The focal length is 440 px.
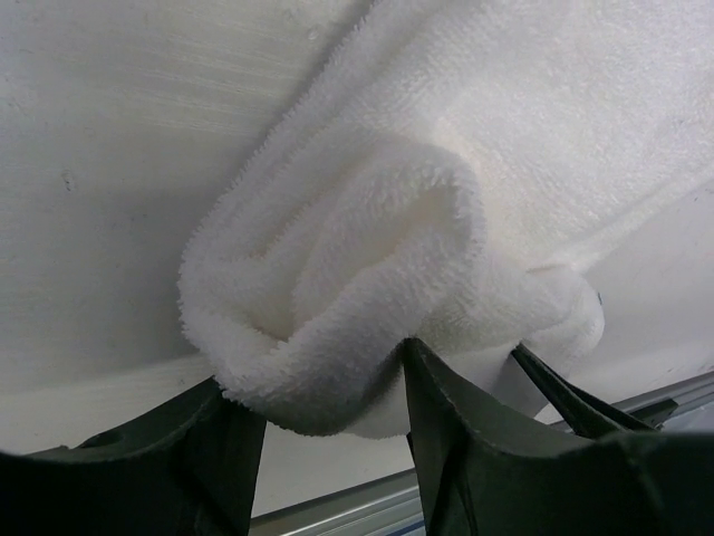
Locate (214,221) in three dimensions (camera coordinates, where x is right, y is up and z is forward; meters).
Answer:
(-0.041, 0.014, 0.118)

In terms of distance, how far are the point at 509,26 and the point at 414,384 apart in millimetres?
99

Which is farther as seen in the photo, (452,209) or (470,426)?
(452,209)

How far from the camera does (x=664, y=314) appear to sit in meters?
0.334

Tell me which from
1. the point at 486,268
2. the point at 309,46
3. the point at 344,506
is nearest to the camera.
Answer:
the point at 309,46

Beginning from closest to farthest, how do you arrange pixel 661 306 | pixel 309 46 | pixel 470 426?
pixel 470 426 < pixel 309 46 < pixel 661 306

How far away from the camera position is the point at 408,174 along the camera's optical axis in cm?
10.8

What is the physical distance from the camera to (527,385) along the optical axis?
192 mm

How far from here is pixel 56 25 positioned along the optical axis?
0.083m

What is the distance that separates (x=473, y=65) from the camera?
4.54 inches

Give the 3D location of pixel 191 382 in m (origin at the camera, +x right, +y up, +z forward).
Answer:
(-0.061, -0.039, 0.152)

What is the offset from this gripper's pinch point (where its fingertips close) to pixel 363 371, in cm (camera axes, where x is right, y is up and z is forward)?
(0.8, -0.3, -3.0)

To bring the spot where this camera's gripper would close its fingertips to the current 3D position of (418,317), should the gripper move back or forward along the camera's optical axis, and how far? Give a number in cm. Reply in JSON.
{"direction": "back", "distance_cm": 2.7}

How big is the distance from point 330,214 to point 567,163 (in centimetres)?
8.5

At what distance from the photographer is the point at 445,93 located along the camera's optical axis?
0.116 m

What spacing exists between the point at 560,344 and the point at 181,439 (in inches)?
6.81

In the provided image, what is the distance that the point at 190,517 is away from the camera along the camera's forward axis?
0.238 feet

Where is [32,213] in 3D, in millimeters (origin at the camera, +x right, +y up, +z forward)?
(-77, 13, 99)

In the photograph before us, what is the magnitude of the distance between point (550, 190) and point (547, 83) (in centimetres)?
3.4

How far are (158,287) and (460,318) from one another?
91 millimetres

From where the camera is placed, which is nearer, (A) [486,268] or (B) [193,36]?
(B) [193,36]

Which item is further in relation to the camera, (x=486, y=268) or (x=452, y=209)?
(x=486, y=268)

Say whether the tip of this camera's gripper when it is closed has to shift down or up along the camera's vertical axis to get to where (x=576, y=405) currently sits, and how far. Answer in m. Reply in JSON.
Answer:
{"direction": "down", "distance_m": 0.024}

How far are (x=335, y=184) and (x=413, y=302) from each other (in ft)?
0.122

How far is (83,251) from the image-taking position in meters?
0.109

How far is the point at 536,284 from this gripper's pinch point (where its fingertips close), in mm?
73

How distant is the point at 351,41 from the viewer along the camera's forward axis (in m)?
0.109
